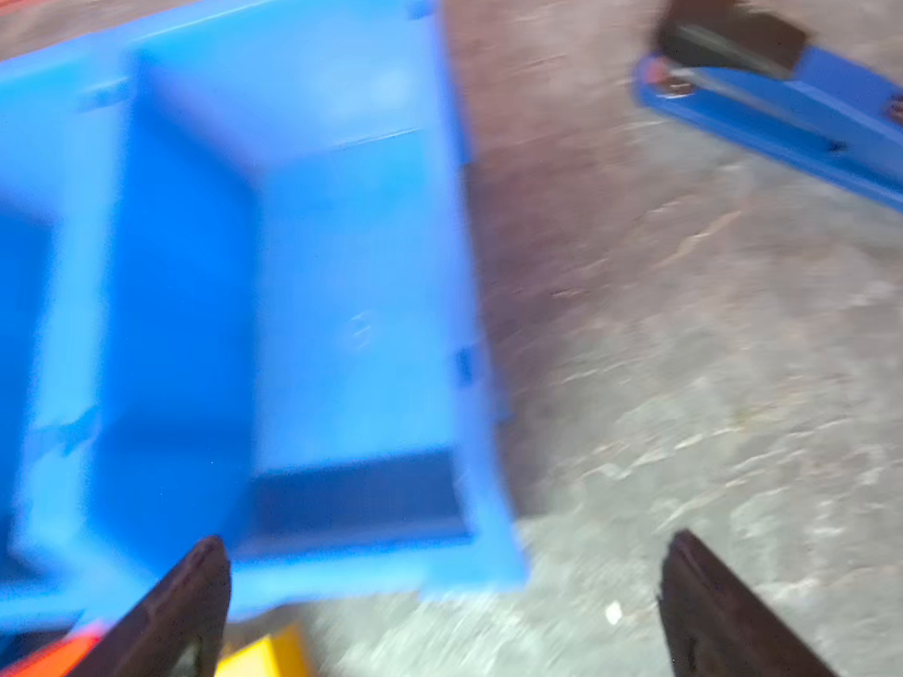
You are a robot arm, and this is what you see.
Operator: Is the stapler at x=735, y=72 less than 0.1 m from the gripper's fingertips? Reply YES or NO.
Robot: NO
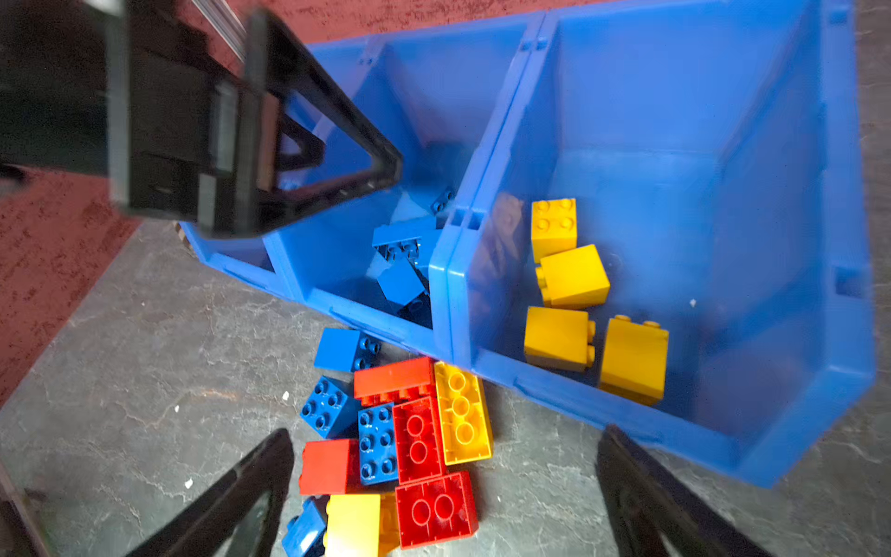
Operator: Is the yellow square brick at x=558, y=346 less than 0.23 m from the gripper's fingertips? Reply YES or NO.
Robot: YES
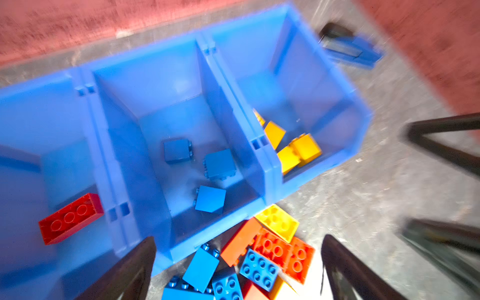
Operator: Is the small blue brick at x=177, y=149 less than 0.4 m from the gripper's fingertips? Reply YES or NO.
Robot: YES
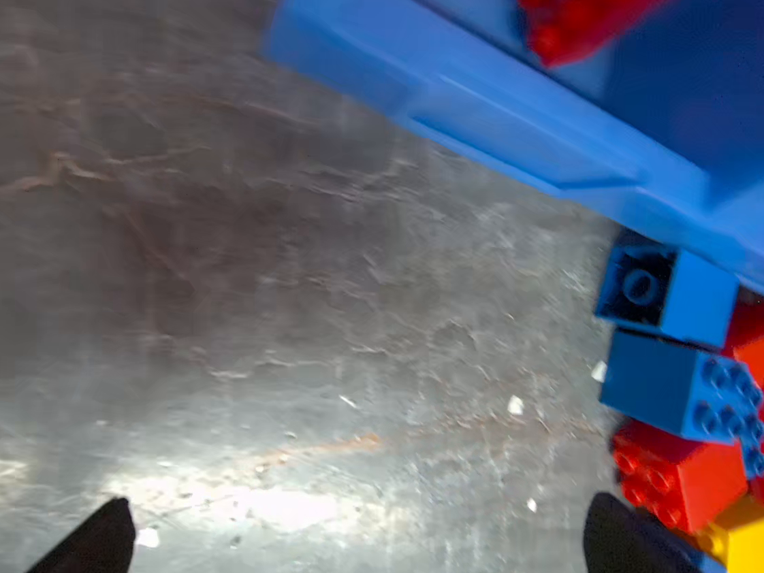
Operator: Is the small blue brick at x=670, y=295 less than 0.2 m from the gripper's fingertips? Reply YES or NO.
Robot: YES
